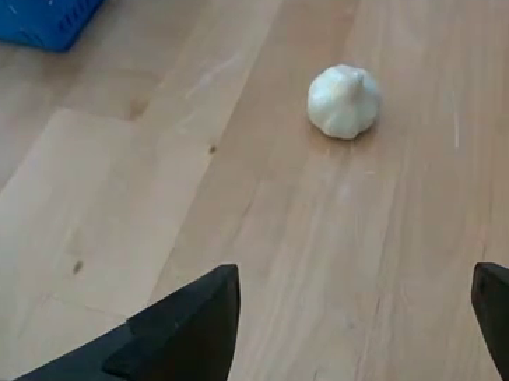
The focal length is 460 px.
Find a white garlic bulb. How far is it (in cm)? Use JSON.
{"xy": [344, 94], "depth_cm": 22.0}
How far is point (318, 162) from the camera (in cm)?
23.0
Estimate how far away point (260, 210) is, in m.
0.22
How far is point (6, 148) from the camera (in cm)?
23.1
